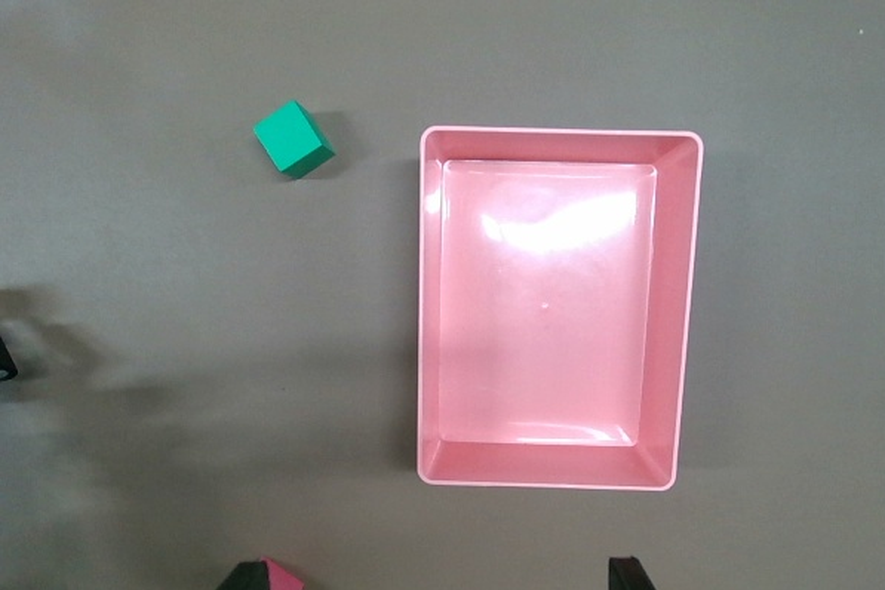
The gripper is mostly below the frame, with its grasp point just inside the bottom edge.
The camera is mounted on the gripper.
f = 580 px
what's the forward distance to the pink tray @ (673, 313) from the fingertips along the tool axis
The pink tray @ (673, 313) is 37.9 cm ahead.

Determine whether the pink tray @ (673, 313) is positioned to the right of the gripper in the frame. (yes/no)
Yes

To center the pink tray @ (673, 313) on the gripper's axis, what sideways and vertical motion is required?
Move 19.7 cm to the right and 5.8 cm up.

